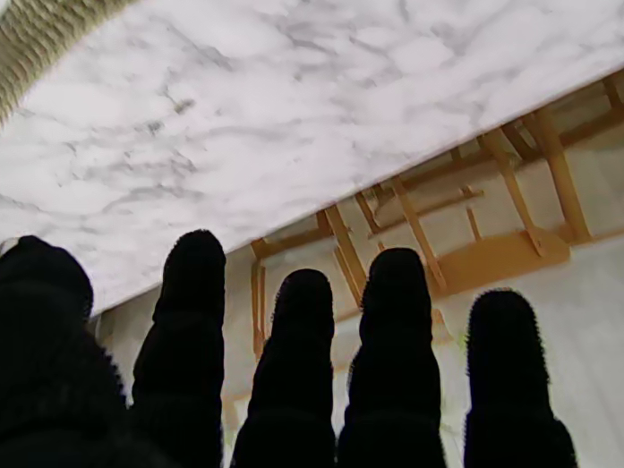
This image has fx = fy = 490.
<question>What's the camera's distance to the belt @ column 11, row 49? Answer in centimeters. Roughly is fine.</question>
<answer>~18 centimeters</answer>
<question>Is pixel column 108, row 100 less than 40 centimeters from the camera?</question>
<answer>Yep</answer>
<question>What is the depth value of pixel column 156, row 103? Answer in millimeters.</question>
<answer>~249 millimeters</answer>
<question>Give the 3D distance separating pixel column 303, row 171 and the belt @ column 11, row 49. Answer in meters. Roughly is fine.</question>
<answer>~0.26 meters</answer>
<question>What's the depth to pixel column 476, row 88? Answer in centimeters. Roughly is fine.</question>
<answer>~36 centimeters</answer>
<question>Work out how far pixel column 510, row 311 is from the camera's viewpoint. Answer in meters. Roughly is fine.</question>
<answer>~0.13 meters</answer>
